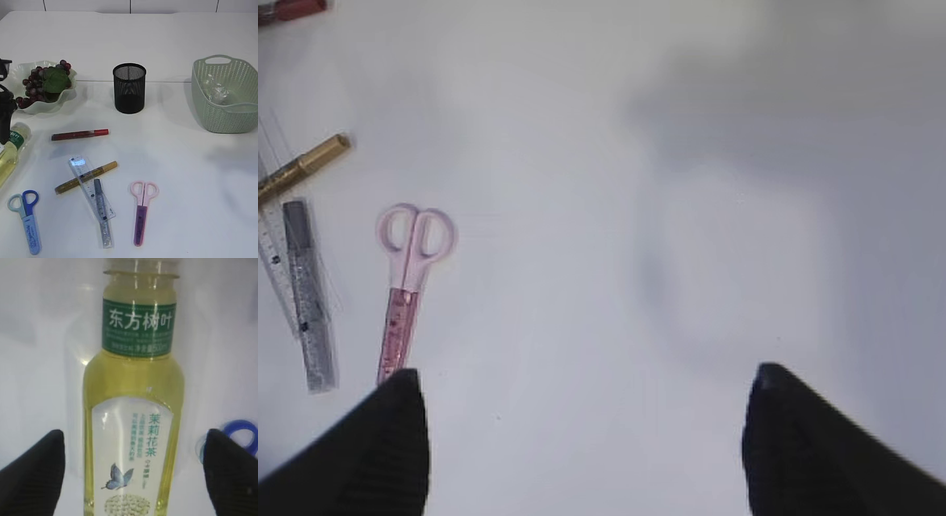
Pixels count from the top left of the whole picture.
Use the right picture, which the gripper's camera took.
lens-to-pink scissors @ (403, 294) distance - 42.2 cm
the point at (484, 52) ↔ the pink scissors @ (403, 294) distance - 16.6 cm
the point at (484, 52) to the point at (371, 475) depth separation - 32.3 cm
the point at (455, 37) distance from viewpoint - 41.9 cm
distance from camera to the point at (330, 33) - 44.5 cm
the point at (916, 311) z-depth - 34.6 cm
